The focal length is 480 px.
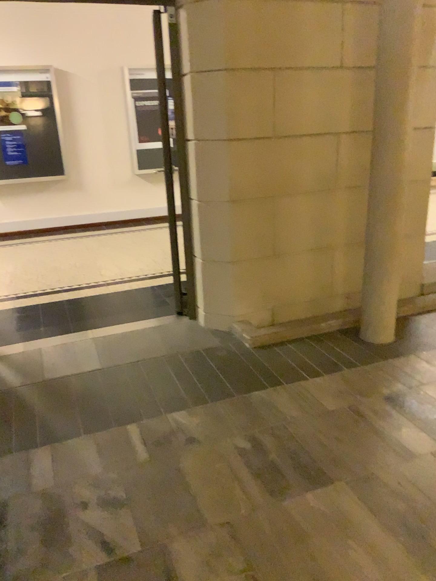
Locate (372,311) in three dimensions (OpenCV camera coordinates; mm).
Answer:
(1005, 174, 3113)

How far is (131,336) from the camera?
3389 millimetres

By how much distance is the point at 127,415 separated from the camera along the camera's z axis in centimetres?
248

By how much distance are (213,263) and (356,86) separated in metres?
1.53

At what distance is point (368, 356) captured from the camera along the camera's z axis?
299 cm

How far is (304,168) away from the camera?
10.7 feet

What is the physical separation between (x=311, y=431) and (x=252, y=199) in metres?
1.57

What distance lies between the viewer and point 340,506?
1.86 meters

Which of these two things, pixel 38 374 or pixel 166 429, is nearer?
pixel 166 429

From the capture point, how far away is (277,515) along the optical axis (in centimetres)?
183

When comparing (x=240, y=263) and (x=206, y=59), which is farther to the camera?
(x=240, y=263)

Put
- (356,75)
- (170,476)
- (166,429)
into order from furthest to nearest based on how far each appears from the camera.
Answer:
(356,75) > (166,429) > (170,476)

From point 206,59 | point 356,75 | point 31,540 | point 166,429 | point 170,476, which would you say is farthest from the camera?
point 356,75

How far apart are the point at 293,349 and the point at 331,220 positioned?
3.32ft

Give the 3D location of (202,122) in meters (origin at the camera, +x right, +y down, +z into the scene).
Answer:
(-0.09, -1.03, 3.05)

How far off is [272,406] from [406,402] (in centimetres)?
70

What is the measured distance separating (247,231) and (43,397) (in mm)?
1637

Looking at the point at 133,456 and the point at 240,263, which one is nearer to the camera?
the point at 133,456

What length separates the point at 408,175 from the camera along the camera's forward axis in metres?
2.88

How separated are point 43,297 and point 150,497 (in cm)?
282

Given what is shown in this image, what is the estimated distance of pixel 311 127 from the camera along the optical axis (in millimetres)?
3193

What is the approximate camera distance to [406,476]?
1.99m

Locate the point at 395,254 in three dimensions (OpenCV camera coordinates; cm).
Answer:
(110, -19, 298)
